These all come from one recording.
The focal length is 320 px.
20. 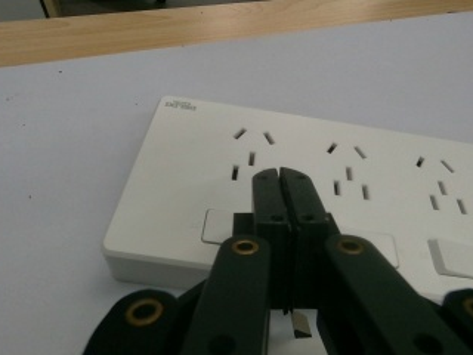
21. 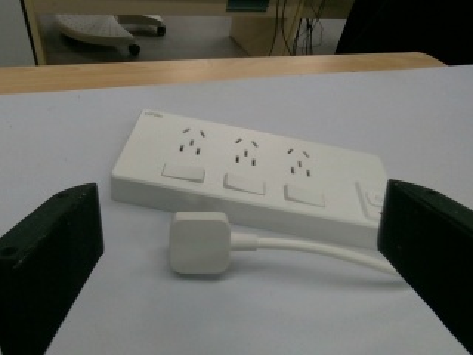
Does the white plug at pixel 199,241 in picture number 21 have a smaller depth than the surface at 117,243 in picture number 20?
no
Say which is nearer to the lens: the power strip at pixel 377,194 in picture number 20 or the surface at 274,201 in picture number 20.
the surface at 274,201 in picture number 20
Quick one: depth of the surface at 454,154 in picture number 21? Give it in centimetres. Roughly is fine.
37 centimetres
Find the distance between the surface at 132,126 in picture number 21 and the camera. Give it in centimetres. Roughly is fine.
29 centimetres
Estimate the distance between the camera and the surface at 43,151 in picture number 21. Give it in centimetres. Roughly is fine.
24 centimetres
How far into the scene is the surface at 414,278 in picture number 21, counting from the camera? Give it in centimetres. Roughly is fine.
9 centimetres
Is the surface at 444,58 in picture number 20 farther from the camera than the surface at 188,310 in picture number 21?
yes
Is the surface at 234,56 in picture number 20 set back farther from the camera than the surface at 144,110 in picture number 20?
yes
